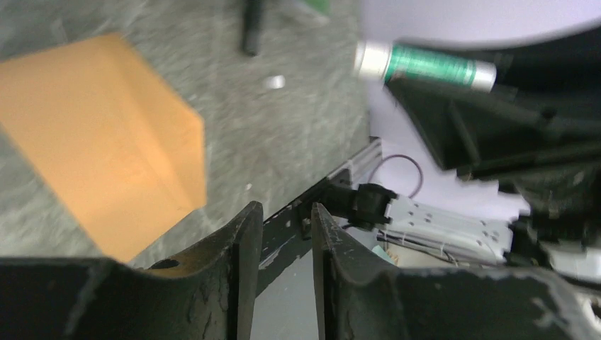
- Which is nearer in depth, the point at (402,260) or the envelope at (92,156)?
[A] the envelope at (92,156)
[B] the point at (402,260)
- A
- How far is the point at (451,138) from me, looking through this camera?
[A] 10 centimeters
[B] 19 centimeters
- B
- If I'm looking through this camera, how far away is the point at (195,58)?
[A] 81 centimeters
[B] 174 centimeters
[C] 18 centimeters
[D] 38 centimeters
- D
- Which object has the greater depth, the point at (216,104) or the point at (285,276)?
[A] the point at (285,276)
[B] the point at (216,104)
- A
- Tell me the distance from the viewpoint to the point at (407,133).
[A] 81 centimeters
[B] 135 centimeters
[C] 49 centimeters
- A
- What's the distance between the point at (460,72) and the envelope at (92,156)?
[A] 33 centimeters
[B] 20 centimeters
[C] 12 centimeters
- A
